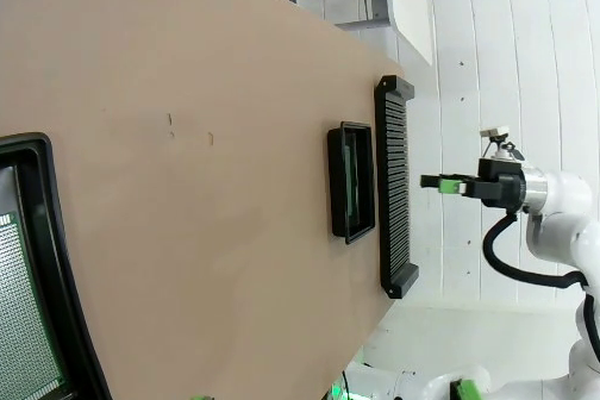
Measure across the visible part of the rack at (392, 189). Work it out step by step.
Physical size: about 47.5 cm
Opposite edges: (393, 75), (399, 297)
Size in pixels = sqrt((399 - 393)^2 + (297 - 75)^2) = 222 px
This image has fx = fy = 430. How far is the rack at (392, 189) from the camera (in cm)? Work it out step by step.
Depth = focal length * physical size / size in pixels = 430 * 47.5 / 222 = 92.0 cm
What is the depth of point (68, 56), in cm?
22.4
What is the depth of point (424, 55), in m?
1.34
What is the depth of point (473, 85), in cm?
187.1
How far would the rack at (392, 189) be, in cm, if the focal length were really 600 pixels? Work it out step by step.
Depth = focal length * physical size / size in pixels = 600 * 47.5 / 222 = 128.4 cm
